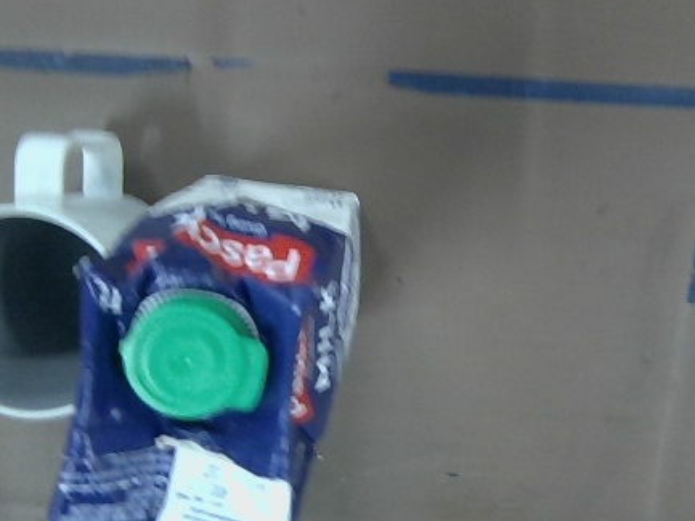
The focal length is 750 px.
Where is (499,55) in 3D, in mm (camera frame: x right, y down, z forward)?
(71, -95, 348)

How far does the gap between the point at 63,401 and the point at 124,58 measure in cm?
15.9

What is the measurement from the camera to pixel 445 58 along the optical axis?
1.143 feet

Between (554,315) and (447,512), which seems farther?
(447,512)

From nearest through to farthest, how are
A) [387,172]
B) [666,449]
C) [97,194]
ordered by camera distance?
[97,194]
[387,172]
[666,449]

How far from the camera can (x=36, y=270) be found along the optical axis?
0.363 m

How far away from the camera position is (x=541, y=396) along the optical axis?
0.383 m

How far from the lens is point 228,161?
360 mm

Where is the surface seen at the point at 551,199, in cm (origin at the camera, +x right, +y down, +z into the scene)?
(9.9, -3.0, 36.1)

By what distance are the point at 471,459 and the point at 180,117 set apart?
0.228 meters

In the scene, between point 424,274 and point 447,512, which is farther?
point 447,512

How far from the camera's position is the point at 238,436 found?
0.636ft

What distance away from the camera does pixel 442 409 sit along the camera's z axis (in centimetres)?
38.5

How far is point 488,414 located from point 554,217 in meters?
0.108

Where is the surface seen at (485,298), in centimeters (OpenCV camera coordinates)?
(6.9, 1.9, 37.2)

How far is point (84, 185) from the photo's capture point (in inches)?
12.52

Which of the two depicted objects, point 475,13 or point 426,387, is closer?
point 475,13

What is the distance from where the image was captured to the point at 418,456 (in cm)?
39.1

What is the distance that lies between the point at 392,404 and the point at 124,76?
0.207 m

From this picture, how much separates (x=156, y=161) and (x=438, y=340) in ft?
0.538

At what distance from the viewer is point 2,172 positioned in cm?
36.3

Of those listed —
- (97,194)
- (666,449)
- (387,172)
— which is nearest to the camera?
(97,194)

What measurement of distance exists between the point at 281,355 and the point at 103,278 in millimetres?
49
